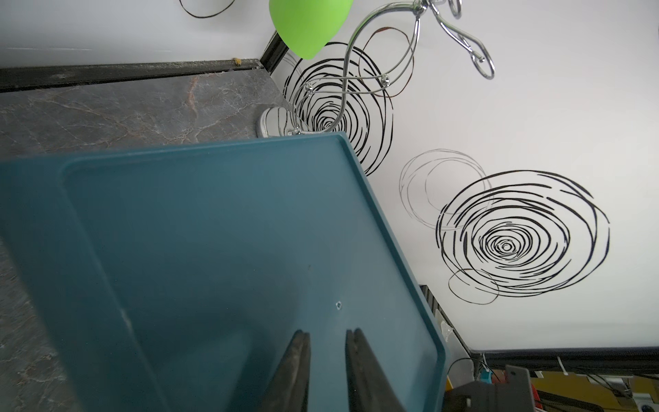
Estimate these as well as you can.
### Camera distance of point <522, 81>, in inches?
16 inches.

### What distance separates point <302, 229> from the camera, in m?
0.13 metres.

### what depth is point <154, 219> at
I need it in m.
0.08 metres.

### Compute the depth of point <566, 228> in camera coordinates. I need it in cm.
48 centimetres.

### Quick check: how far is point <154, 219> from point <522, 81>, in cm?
56 centimetres.

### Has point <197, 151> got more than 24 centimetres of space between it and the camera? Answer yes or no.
No.

